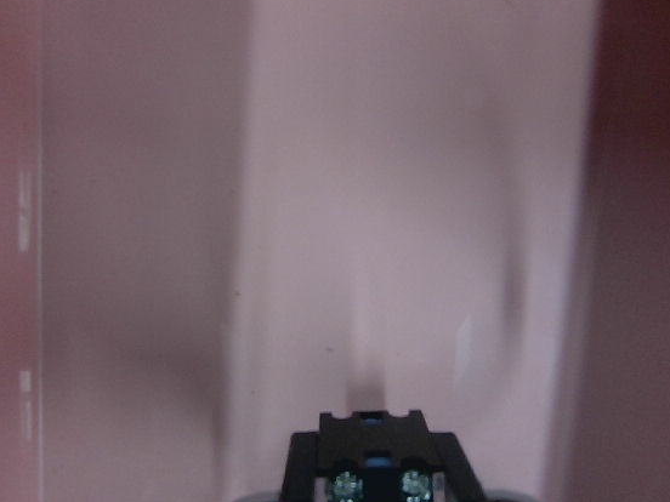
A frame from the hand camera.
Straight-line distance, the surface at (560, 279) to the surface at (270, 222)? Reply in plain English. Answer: Estimated: 8.8 centimetres.
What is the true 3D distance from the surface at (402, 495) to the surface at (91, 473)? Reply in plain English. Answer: approx 10.0 centimetres
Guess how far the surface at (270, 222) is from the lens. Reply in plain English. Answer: Approximately 16.5 centimetres.
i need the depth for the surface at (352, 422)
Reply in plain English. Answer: The depth is 15.0 centimetres.
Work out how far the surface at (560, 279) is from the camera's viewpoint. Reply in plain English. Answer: Looks like 16.9 centimetres.
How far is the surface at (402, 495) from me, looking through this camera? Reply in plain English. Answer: 12.8 centimetres.
